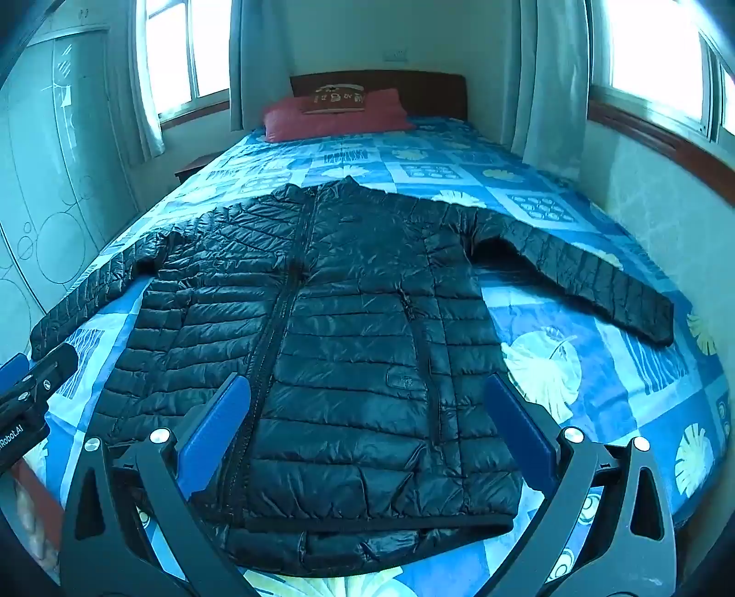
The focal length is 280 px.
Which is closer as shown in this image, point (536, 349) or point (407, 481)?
point (407, 481)

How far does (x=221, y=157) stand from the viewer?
1151 millimetres

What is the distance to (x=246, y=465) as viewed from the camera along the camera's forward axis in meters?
0.166

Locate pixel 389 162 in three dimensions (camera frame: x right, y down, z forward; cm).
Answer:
(6.4, -43.0, 84.0)

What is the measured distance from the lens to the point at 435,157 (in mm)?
897

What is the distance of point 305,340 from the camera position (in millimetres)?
281

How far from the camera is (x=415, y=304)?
33.5 centimetres

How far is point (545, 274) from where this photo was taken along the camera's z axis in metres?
0.352

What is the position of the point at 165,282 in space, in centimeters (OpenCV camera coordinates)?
(-32.4, -2.1, 36.4)

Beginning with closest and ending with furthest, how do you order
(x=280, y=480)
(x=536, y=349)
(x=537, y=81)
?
(x=280, y=480) → (x=536, y=349) → (x=537, y=81)

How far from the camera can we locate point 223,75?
1.410m

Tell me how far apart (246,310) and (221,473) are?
20.7cm

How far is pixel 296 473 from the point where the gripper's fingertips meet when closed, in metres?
0.111

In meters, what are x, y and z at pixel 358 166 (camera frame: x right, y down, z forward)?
(-0.035, -0.396, 0.807)

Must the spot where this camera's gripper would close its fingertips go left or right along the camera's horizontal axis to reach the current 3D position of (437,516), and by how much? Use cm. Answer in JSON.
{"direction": "right", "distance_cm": 4.9}

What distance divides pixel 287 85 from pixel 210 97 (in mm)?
695

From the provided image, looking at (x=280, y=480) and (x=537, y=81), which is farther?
(x=537, y=81)

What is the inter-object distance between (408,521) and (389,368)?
14.0 cm

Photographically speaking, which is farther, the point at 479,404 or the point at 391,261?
the point at 391,261

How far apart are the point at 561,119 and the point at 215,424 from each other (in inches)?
36.73

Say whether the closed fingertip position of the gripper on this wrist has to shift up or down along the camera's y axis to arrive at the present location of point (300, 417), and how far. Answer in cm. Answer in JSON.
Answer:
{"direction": "down", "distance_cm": 6.0}

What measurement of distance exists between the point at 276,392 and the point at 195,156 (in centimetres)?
223.2

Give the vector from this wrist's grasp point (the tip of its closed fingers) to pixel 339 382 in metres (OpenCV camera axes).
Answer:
(-0.027, 0.039, 0.107)

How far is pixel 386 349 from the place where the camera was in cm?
27.5

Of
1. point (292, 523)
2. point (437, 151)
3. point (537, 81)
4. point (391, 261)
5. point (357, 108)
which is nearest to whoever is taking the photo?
point (292, 523)

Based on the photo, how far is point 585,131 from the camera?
20.19 inches

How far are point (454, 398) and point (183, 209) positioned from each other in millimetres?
836
